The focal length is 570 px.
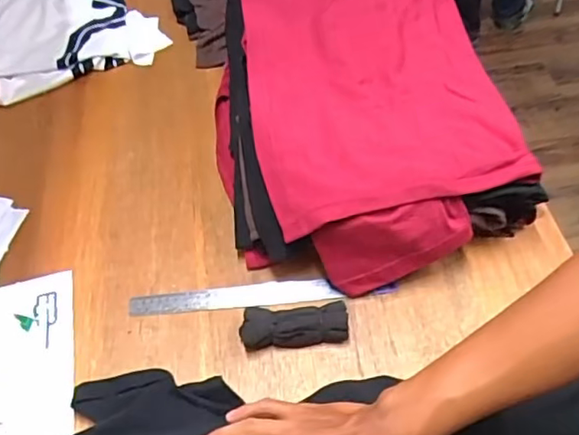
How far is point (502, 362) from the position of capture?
0.439 m

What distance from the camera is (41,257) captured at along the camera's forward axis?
2.525ft

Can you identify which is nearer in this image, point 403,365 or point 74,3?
point 403,365

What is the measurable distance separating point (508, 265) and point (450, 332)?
0.135 metres

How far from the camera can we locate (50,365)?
68.1cm

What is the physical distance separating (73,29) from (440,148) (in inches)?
27.35

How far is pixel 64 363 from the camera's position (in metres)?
0.679

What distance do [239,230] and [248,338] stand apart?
0.148m

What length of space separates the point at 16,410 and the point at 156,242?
10.12 inches

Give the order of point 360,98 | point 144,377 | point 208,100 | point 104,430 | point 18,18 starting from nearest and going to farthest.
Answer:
point 104,430, point 144,377, point 360,98, point 208,100, point 18,18

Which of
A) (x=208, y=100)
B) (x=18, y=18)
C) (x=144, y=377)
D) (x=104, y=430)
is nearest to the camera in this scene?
(x=104, y=430)

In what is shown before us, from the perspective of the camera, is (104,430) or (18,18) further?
(18,18)

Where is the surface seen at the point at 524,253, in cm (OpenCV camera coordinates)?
(31.3, 4.7, 75.4)

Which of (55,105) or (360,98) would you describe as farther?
(55,105)

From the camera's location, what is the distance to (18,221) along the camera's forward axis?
0.794 metres

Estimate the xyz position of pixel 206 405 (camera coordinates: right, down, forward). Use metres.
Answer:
(-0.089, 0.202, 0.617)

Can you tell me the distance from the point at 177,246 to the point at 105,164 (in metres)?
0.186

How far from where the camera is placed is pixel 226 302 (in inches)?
28.31

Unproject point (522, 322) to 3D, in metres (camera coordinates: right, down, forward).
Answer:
(0.182, 0.082, 0.443)

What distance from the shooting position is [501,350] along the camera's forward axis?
1.454ft

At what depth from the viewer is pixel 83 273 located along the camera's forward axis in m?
0.752

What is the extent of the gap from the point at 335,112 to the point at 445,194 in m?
0.197

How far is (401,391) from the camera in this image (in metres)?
0.481
